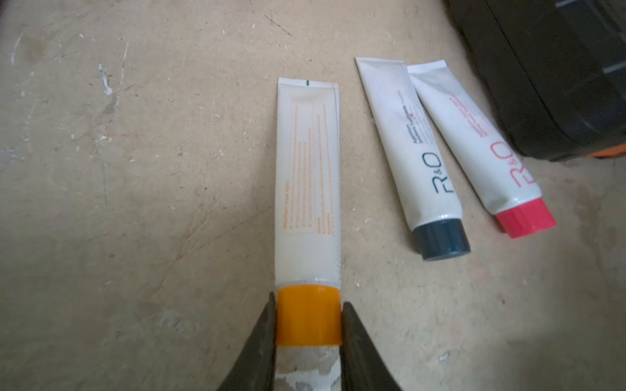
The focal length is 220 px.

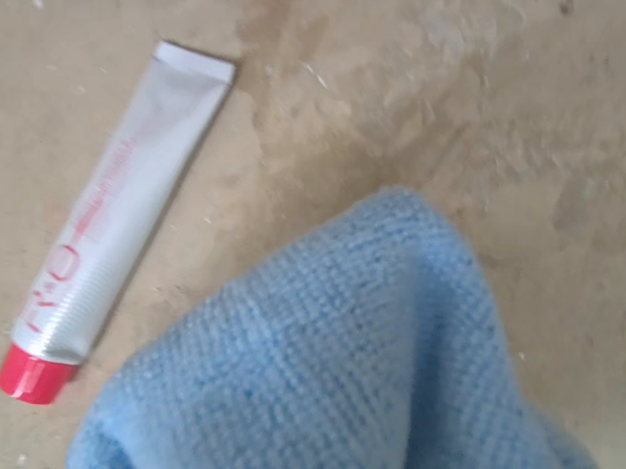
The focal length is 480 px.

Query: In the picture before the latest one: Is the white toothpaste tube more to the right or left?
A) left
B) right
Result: B) right
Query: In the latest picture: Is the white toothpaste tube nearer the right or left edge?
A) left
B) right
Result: A) left
